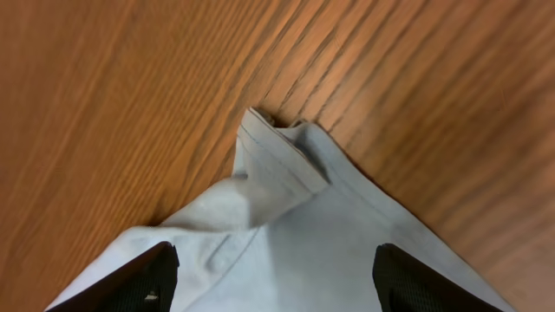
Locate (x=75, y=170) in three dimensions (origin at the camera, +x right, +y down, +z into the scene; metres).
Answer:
(-0.152, 0.012, 0.213)

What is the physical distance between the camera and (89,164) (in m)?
0.207

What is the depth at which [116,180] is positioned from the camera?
7.86 inches

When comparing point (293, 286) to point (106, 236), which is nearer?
point (293, 286)

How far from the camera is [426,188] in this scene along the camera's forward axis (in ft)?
0.436

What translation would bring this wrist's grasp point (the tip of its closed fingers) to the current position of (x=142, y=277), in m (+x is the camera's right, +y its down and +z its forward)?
(-0.034, -0.003, -0.023)

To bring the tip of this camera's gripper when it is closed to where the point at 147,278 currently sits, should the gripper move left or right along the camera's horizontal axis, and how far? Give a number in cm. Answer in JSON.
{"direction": "left", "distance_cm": 3.4}

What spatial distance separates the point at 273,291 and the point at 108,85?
0.569ft

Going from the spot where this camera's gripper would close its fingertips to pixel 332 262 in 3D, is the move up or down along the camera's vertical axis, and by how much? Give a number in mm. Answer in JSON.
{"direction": "down", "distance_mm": 23}

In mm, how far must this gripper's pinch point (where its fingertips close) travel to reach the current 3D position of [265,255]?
75

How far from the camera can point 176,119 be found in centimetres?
17.6

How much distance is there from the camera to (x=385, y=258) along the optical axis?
0.087m

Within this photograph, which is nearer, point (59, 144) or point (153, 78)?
point (153, 78)

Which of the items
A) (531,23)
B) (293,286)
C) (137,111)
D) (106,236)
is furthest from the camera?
(106,236)

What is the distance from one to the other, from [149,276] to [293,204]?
9.0cm

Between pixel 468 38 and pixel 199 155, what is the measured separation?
5.89 inches

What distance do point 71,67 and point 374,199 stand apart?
0.223 meters

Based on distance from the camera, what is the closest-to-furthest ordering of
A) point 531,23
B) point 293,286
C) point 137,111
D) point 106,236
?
point 531,23 < point 293,286 < point 137,111 < point 106,236

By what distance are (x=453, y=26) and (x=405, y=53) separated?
0.021m

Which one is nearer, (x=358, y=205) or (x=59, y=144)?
(x=358, y=205)

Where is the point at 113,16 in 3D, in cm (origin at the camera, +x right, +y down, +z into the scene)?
(-10.6, -9.1, 18.3)

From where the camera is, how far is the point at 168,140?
7.08 inches

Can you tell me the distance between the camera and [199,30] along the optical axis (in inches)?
6.42

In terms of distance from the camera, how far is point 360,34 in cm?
13.4

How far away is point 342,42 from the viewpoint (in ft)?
0.452

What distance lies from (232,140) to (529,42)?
143 mm

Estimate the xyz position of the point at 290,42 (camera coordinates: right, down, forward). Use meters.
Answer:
(0.008, -0.058, 0.146)
